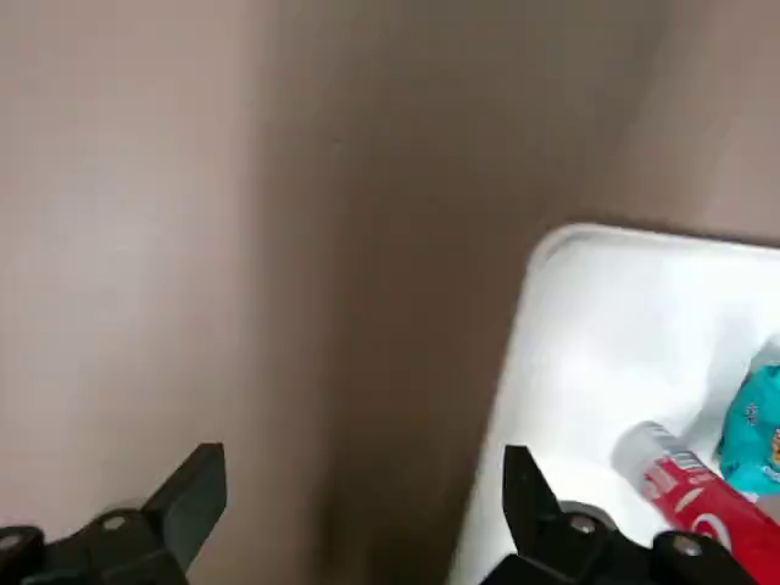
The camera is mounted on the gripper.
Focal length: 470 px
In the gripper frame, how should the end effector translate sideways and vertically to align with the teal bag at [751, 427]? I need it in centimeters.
right 27.0; down 6.7

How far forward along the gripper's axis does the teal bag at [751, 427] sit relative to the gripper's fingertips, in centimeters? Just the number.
18.7

